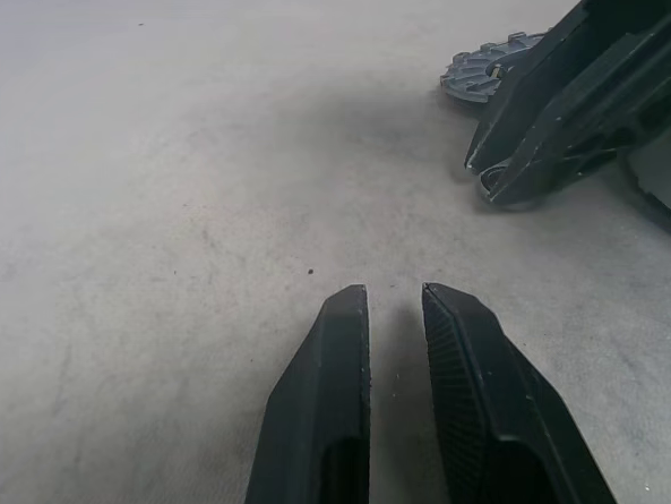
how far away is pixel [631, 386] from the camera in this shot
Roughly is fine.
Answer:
I'd say 0.10 m.
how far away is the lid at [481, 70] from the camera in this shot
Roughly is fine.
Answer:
I'd say 0.19 m.
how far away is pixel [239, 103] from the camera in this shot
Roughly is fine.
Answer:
I'd say 0.19 m.
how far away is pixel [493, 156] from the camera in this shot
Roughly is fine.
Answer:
I'd say 0.14 m.
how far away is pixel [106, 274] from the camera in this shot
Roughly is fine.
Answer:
I'd say 0.12 m.
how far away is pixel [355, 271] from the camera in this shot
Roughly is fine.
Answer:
I'd say 0.12 m.
